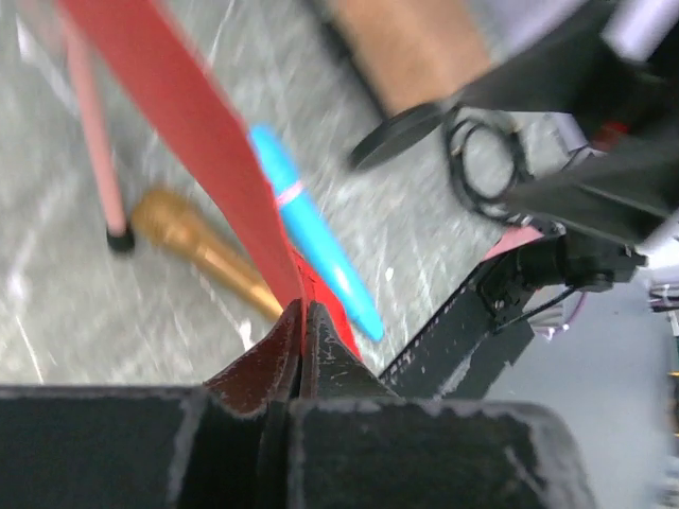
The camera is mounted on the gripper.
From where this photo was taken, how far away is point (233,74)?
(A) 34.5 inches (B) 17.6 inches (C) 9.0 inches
(B) 17.6 inches
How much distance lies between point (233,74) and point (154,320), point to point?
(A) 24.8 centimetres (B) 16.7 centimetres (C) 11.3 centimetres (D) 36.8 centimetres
(A) 24.8 centimetres
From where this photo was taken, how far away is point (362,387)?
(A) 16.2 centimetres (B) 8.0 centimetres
(B) 8.0 centimetres
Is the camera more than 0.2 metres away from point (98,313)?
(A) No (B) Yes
(B) Yes
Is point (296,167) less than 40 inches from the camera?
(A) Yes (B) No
(A) Yes
